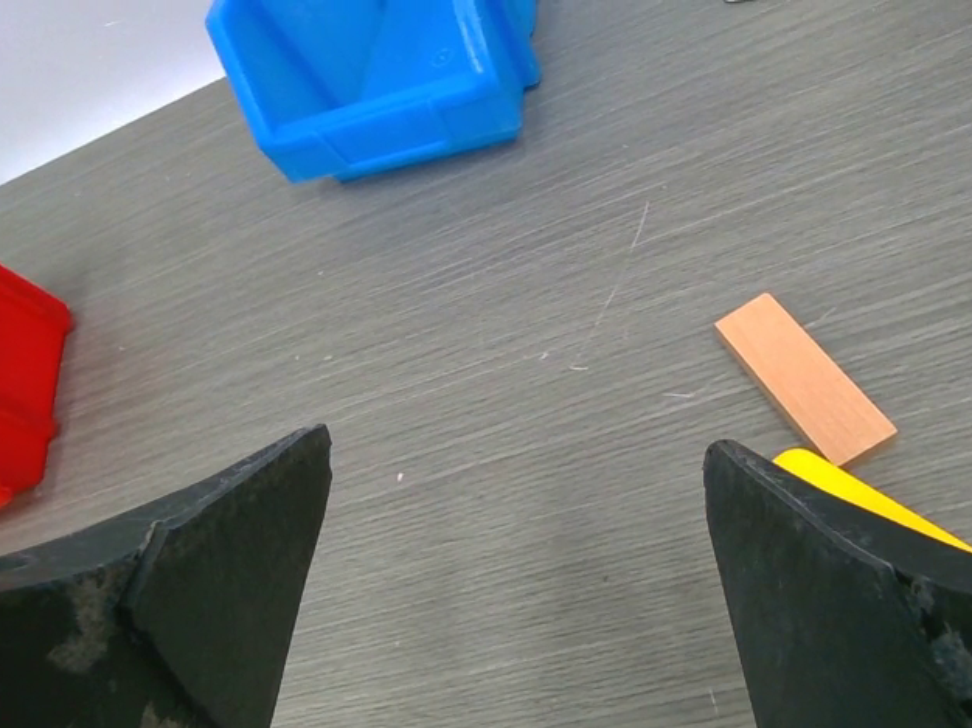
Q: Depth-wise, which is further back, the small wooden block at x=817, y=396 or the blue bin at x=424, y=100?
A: The blue bin
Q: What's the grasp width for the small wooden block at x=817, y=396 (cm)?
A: 2.7 cm
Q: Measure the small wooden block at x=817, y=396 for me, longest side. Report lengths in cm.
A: 7.4 cm
